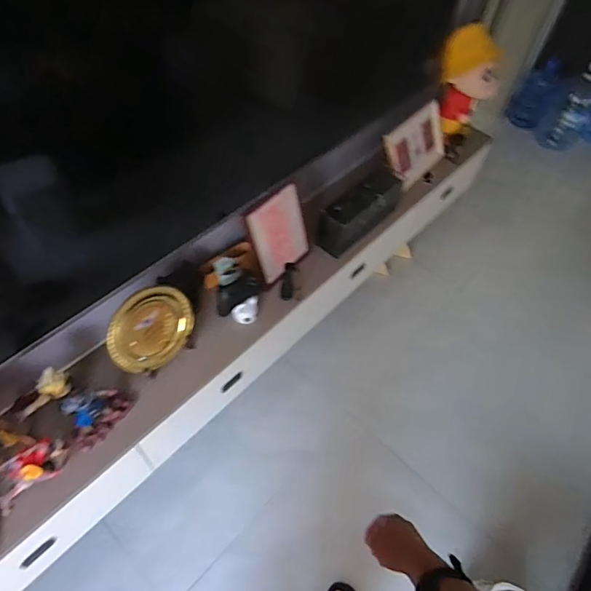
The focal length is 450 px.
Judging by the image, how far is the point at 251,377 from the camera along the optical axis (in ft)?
4.614

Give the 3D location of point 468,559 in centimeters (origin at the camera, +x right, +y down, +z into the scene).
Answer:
(54.3, 83.0, 140.5)

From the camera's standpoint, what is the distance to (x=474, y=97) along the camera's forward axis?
1635mm

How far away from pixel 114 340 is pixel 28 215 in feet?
4.342

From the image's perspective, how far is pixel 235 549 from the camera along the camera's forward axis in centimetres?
139.9

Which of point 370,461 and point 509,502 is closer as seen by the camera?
point 509,502

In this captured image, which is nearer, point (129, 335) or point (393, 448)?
point (129, 335)

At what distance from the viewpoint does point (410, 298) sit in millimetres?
1840

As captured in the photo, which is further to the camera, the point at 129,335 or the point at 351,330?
the point at 351,330

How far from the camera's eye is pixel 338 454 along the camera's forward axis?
1.580m

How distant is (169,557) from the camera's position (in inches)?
54.56

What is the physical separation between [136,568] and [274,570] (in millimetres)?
418

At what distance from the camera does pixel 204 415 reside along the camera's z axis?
4.389ft

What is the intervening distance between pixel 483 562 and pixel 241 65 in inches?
100.85

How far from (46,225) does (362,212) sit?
4.874 ft

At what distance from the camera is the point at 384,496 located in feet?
5.157

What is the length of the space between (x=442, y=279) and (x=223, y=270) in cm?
99.1

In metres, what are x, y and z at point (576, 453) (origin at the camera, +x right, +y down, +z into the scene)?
(0.896, 0.504, 1.423)

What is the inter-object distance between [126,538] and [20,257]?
1.327 metres

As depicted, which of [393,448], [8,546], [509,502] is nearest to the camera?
[8,546]

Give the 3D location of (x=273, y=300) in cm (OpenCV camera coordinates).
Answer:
(-6.6, 1.6, 133.4)

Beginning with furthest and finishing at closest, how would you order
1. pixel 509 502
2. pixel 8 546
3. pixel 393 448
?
pixel 393 448 → pixel 509 502 → pixel 8 546

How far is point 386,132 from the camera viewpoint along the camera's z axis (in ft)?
5.334
